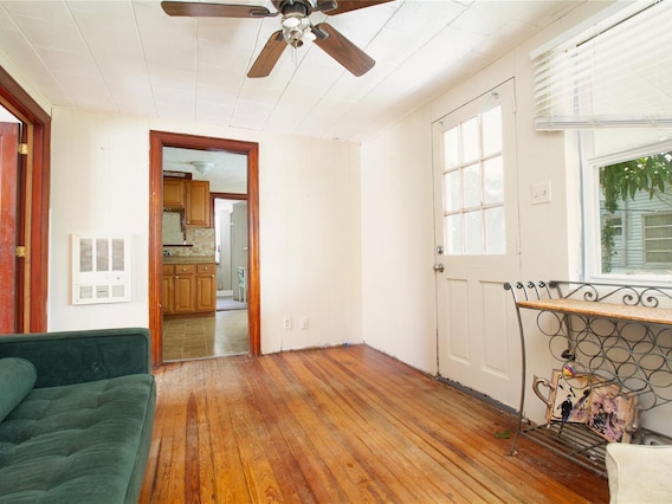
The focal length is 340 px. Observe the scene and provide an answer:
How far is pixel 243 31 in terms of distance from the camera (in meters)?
1.88

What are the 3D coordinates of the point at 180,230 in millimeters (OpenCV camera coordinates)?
(-2778, -389, 5953)

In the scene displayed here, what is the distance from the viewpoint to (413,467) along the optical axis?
157 cm

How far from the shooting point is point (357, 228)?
3847 mm

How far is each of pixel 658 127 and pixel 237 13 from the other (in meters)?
1.88

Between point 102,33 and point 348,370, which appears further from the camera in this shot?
point 348,370

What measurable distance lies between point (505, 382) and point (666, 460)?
130 centimetres

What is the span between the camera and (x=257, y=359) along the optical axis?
3.25 m

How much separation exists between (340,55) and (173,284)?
4.73 m

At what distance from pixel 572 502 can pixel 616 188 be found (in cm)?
143

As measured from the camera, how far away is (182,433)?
1867mm

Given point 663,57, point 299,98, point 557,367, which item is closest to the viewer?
point 663,57

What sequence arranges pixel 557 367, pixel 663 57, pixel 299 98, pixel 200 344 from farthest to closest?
pixel 200 344
pixel 299 98
pixel 557 367
pixel 663 57

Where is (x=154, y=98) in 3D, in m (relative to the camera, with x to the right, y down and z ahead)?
(-1.47, -1.24, 2.69)

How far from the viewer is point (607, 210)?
68.5 inches

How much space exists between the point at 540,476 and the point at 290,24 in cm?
226

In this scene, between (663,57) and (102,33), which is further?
(102,33)

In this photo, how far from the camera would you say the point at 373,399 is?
233 cm

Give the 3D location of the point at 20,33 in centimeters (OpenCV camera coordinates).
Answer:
(-179, -123, 187)

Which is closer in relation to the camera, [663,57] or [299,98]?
[663,57]

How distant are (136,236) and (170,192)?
266 cm

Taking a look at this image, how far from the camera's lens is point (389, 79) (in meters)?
2.45

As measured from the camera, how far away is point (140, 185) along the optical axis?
3.00m
